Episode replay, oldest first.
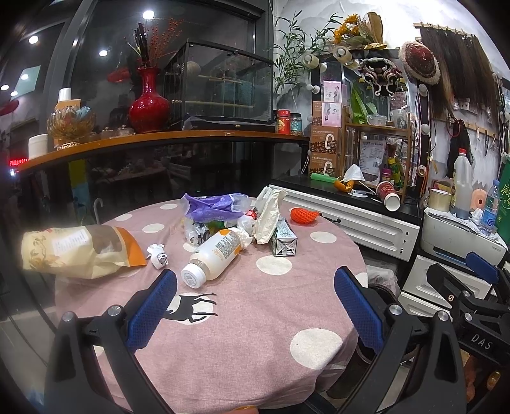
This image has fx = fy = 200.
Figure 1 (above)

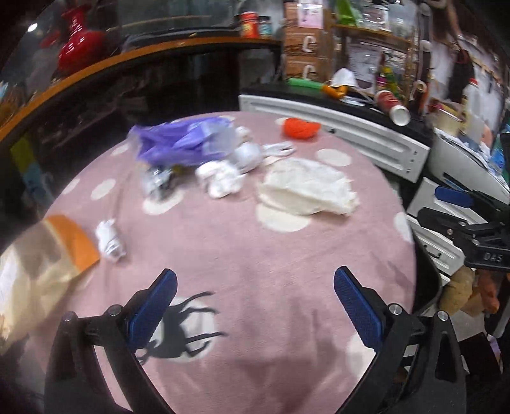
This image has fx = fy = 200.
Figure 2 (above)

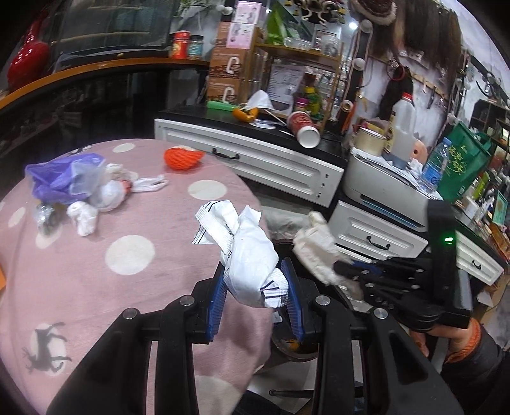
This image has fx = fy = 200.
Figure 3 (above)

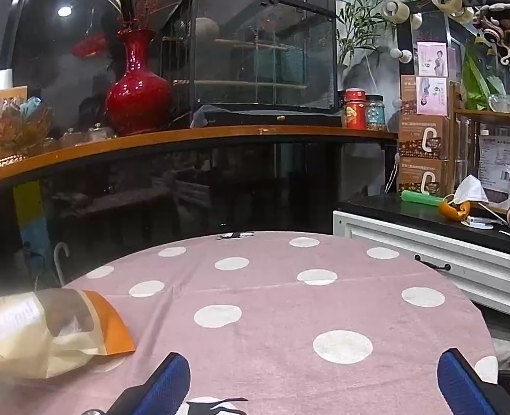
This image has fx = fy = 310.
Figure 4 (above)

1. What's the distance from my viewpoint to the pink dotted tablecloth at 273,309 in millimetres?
427 mm
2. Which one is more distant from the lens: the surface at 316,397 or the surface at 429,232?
The surface at 429,232
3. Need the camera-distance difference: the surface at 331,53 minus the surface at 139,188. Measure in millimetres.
-887 mm
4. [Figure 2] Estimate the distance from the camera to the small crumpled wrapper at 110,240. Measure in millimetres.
183 mm
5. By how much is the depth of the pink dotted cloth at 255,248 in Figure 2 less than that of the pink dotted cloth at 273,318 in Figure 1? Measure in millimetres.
36 mm
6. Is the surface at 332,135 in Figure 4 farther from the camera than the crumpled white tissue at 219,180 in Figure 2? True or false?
True
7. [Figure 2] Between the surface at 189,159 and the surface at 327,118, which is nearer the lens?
The surface at 189,159
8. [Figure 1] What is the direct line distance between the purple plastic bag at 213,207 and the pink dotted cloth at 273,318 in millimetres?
276 mm
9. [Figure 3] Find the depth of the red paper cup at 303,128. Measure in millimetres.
502 mm
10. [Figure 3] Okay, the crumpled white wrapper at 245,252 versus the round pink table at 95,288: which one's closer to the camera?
The crumpled white wrapper
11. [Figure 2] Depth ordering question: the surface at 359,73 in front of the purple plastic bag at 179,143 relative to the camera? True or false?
False
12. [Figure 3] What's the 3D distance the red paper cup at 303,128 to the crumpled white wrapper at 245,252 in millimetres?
496 mm
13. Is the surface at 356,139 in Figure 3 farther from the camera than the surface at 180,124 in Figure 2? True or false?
True
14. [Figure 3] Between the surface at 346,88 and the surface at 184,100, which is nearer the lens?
The surface at 346,88
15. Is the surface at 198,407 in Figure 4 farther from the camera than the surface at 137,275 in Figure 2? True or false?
True
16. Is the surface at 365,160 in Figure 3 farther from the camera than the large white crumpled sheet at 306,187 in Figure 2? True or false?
True
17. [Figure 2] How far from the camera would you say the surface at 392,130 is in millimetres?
473 mm
